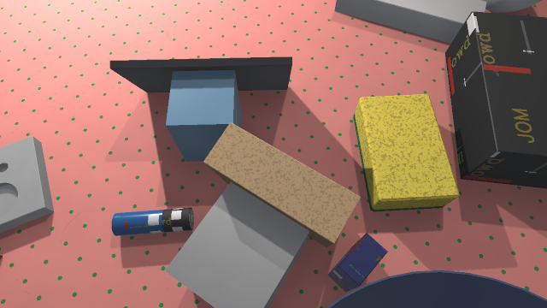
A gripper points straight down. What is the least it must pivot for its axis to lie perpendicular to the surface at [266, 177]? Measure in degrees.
11°
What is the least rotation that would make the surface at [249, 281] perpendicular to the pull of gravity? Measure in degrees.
0°
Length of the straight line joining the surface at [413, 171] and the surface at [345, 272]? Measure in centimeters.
11.9 cm
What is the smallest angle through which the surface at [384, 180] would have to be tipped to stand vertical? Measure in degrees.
90°
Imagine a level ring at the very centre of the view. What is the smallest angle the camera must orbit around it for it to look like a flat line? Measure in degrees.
64°
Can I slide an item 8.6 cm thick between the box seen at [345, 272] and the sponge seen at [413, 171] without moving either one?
no
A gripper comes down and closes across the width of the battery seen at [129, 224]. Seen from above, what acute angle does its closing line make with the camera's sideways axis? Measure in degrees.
86°
